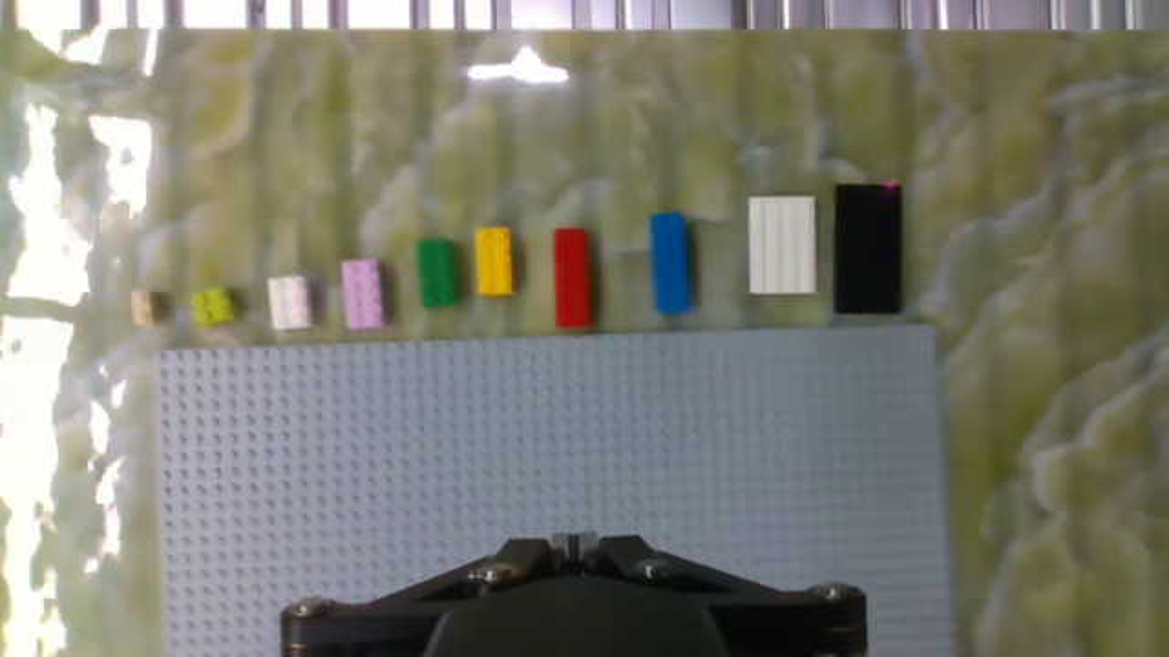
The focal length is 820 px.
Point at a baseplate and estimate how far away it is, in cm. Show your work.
Pixel: (362, 458)
Endpoints: (160, 511), (943, 490)
Size in pixels = sqrt((943 - 160)^2 + (511 - 490)^2) = 783 px
Actual size: about 38.0 cm
Distance from the camera = focal length * actual size / size in pixels = 820 * 38.0 / 783 = 39.8 cm
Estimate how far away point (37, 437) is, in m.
0.40
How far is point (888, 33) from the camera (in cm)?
41.5
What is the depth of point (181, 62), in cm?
40.2
